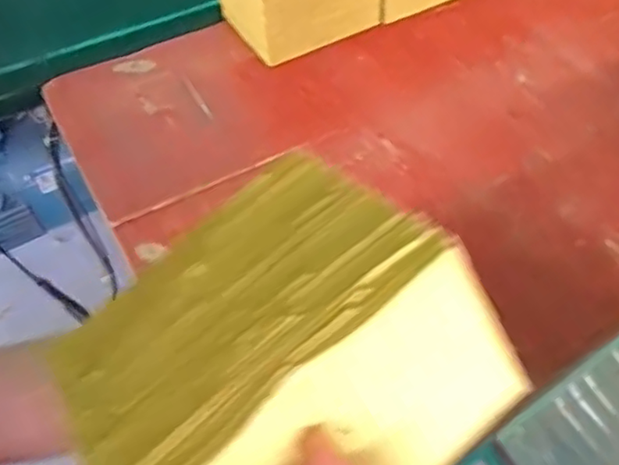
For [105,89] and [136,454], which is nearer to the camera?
[136,454]

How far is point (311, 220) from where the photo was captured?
0.286 meters

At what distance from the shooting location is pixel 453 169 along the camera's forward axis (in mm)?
625

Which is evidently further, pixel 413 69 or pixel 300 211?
pixel 413 69

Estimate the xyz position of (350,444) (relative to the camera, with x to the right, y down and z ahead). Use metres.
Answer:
(0.018, 0.091, 0.269)

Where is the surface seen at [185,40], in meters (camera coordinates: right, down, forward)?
(-0.150, -0.234, 0.752)

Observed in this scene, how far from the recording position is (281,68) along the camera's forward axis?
72.2 centimetres

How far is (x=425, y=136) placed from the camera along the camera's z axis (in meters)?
0.649

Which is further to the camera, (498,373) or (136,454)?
(498,373)

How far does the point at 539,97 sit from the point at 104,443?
1.960 feet

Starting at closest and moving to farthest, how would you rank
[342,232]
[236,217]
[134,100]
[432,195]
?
[342,232] < [236,217] < [432,195] < [134,100]

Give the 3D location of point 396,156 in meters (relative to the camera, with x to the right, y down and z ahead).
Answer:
(0.093, -0.081, 0.644)

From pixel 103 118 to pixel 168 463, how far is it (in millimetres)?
540

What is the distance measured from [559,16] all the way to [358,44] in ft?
0.876

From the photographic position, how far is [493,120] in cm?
65.4

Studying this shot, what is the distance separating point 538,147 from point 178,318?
1.598 ft

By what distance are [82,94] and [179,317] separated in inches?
20.28

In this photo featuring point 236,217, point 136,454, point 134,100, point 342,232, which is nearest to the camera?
point 136,454

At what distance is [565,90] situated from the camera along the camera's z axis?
0.688 metres

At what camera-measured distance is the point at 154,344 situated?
278mm

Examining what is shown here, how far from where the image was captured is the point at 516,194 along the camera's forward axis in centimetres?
61.2

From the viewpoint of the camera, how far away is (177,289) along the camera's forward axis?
295mm

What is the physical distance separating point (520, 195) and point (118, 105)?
44.7 centimetres
